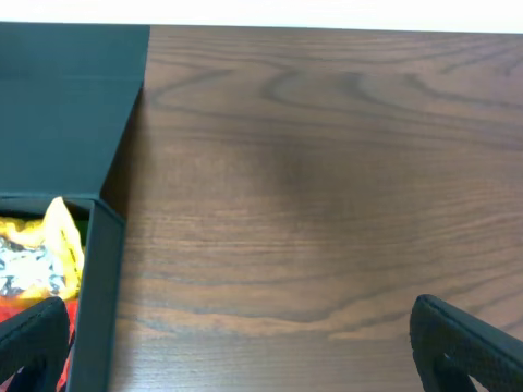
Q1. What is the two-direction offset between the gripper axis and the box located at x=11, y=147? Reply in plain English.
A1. To line the gripper up with the box located at x=11, y=147 in its own frame, it should move 19.9 cm left and 2.0 cm down.

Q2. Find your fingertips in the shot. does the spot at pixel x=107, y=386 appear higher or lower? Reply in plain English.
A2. The spot at pixel x=107, y=386 is lower in the shot.

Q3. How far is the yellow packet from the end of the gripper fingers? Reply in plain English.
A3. The distance from the fingertips to the yellow packet is 26.4 cm.

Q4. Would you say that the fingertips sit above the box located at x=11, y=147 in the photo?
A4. No.

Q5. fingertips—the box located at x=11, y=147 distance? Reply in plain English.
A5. The box sits 30.2 cm from the gripper's fingertips.

